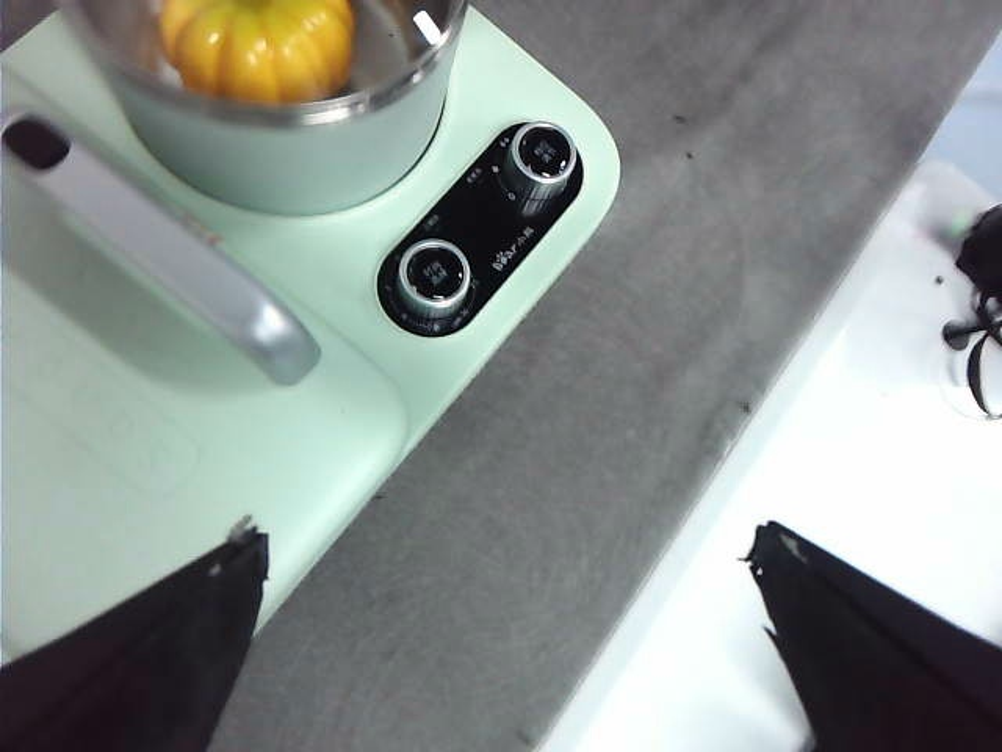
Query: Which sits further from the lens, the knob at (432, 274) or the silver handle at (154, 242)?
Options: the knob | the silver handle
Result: the knob
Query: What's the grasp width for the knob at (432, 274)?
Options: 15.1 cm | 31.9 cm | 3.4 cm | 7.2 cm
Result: 3.4 cm
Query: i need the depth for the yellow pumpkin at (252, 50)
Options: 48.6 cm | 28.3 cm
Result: 28.3 cm
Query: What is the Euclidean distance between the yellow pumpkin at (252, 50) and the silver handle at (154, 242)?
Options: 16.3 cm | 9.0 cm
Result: 9.0 cm
